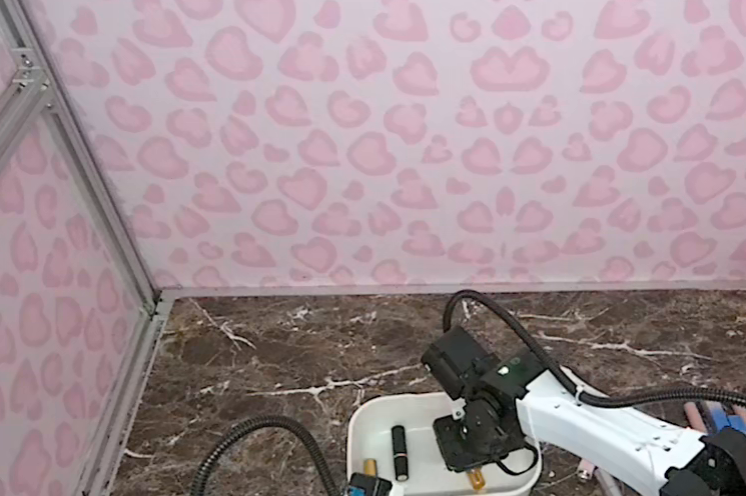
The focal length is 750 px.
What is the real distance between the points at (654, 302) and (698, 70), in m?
0.37
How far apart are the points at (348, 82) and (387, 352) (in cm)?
39.7
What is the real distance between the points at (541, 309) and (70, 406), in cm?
71.7
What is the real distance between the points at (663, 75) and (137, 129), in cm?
72.6
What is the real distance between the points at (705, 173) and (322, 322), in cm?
63.3
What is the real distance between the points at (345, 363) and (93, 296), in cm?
39.5
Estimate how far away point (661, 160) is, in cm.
109.3
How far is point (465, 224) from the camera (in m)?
1.19
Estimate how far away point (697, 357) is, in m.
1.15
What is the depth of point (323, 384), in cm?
112.0
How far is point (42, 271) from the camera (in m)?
1.00
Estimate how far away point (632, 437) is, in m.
0.64
